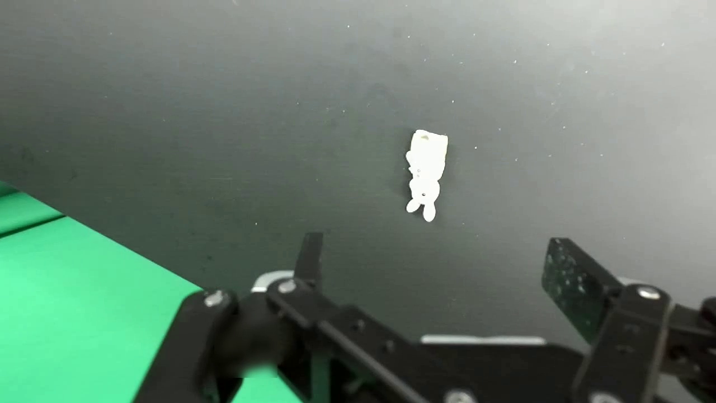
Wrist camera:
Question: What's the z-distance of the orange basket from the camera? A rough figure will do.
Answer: Not in frame.

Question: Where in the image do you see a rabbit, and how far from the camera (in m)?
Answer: (428, 163), 0.46 meters

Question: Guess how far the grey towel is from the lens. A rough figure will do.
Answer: Not visible.

